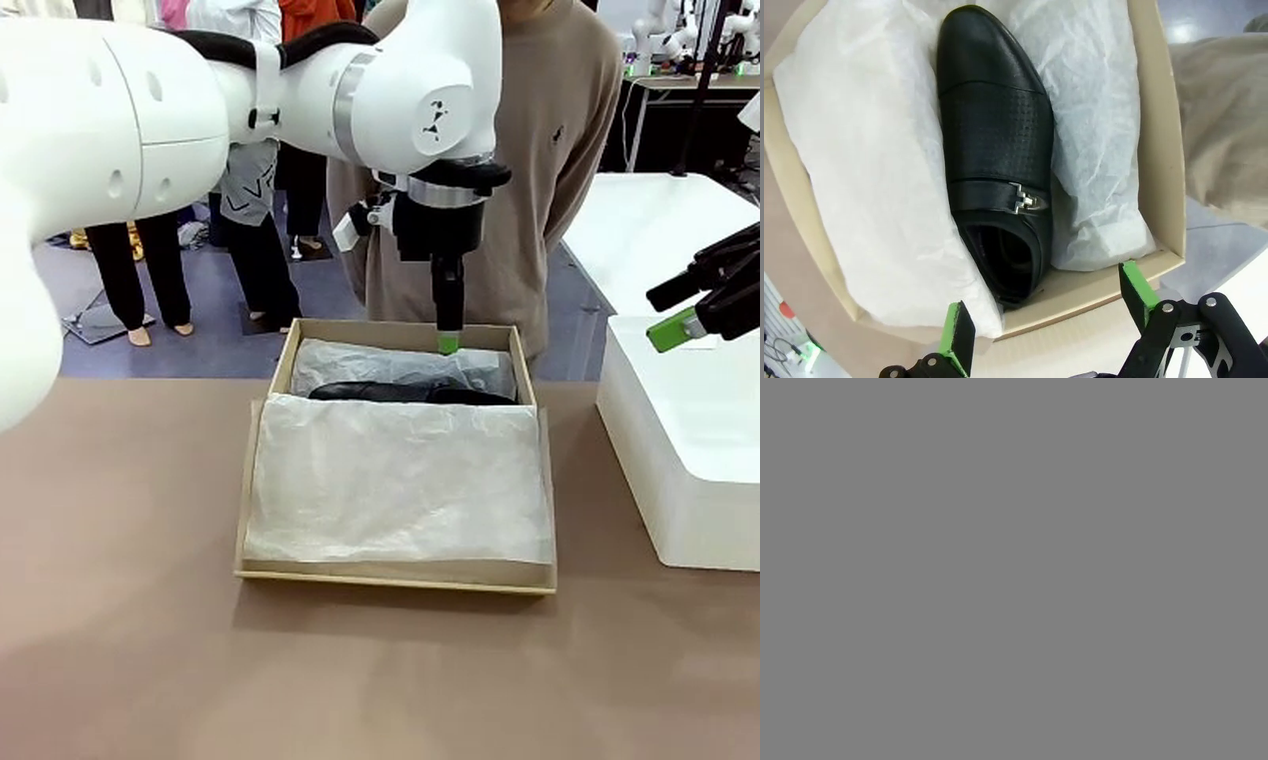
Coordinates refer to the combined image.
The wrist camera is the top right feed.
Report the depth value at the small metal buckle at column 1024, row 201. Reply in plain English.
From the lens, the small metal buckle at column 1024, row 201 is about 0.219 m away.

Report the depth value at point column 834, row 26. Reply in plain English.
From the lens, point column 834, row 26 is about 0.165 m away.

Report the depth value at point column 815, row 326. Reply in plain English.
From the lens, point column 815, row 326 is about 0.381 m away.

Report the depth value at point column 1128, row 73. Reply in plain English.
From the lens, point column 1128, row 73 is about 0.215 m away.

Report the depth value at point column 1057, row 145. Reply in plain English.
From the lens, point column 1057, row 145 is about 0.245 m away.

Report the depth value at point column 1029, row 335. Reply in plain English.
From the lens, point column 1029, row 335 is about 0.300 m away.

